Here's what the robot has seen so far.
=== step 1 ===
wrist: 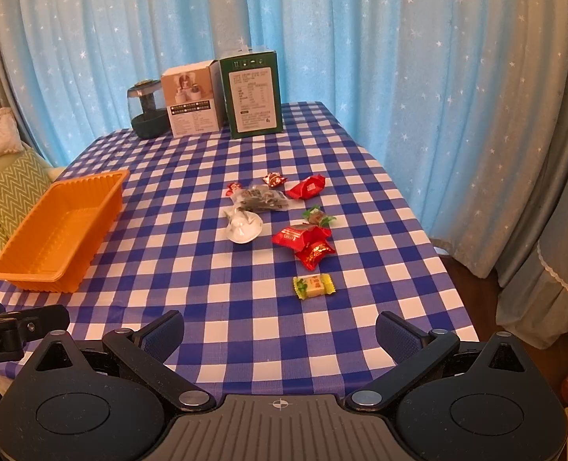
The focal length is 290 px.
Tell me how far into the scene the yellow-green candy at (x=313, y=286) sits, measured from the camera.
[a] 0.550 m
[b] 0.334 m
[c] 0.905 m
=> b
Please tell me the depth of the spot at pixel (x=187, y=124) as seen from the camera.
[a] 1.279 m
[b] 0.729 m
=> b
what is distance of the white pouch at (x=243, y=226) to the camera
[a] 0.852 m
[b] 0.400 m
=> b
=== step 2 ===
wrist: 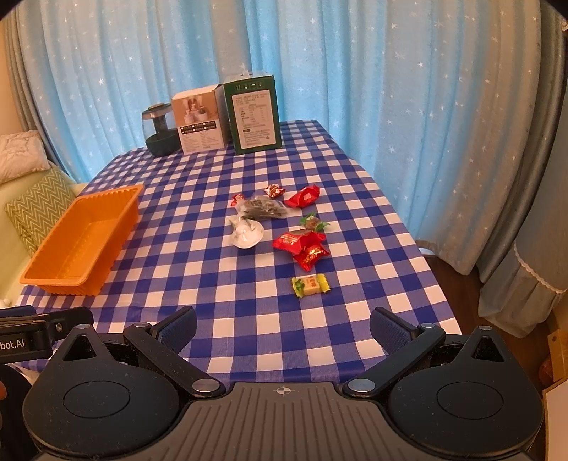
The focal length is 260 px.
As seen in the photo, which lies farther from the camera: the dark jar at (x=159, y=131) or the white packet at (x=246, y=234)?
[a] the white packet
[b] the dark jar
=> b
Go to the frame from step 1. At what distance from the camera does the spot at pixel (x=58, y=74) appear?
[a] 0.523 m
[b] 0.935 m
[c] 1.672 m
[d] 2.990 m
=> b
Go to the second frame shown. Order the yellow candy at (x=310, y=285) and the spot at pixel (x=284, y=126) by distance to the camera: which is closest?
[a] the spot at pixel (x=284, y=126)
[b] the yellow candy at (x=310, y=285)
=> b
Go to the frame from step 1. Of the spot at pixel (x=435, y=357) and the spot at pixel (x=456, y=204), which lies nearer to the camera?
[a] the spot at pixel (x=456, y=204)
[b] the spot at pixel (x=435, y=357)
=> b
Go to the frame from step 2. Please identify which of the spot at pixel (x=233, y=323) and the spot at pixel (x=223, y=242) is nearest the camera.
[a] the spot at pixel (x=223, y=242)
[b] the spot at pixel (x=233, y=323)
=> b
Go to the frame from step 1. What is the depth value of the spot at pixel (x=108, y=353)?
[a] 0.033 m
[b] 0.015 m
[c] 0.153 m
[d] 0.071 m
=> d
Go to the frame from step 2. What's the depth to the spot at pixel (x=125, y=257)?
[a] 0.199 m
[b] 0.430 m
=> b
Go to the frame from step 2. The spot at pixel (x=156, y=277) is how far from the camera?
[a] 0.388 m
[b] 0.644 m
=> a
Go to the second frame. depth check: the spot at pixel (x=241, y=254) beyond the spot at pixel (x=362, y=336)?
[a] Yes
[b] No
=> a
